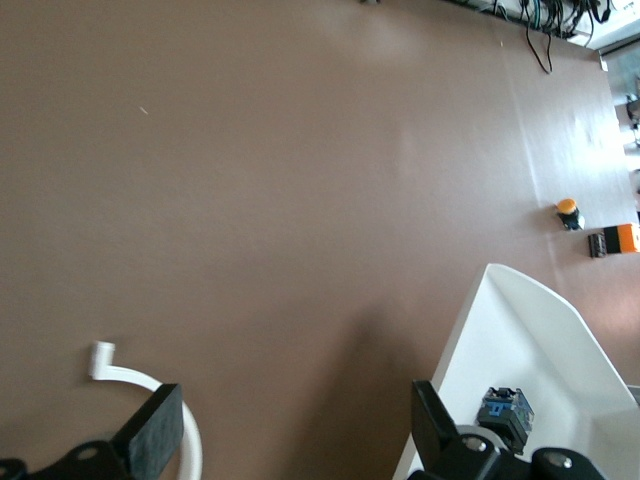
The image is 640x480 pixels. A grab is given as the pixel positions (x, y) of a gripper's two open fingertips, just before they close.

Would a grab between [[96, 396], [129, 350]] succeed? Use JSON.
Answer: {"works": true}

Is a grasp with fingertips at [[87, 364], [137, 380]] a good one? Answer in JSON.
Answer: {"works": false, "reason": "finger_hits_object"}

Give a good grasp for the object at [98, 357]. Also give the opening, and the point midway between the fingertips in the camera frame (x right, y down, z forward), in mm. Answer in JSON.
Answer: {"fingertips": [[112, 394], [131, 347]], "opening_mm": 36, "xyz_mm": [-156, 98, 297]}

